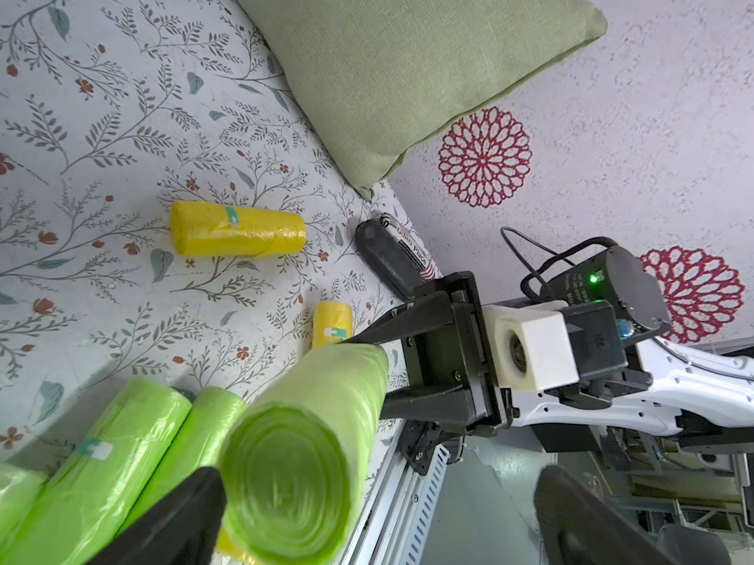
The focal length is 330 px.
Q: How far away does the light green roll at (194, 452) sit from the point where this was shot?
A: 10.2 in.
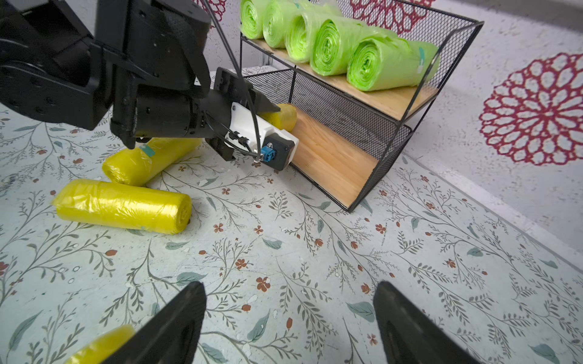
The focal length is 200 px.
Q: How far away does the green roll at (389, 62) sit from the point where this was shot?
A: 9.0 in.
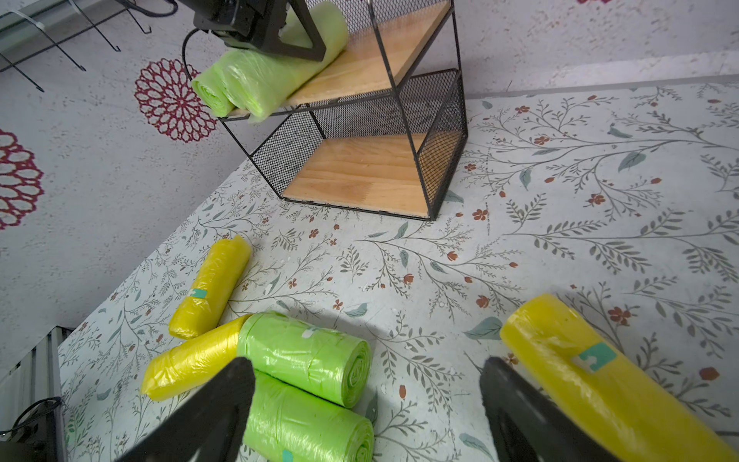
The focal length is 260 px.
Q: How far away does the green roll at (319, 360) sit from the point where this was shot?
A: 8.6 in.
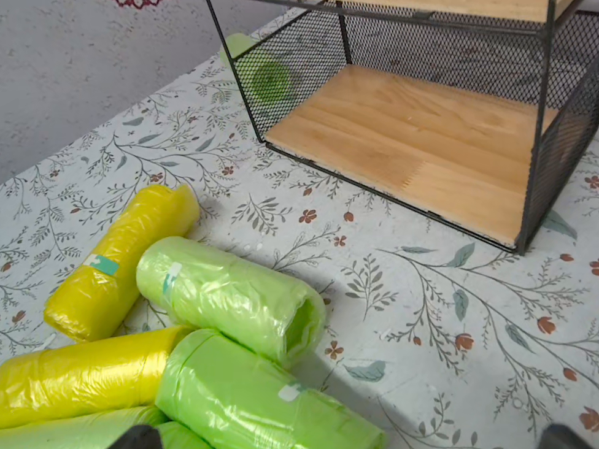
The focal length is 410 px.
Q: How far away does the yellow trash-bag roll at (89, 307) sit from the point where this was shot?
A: 12.1 in.
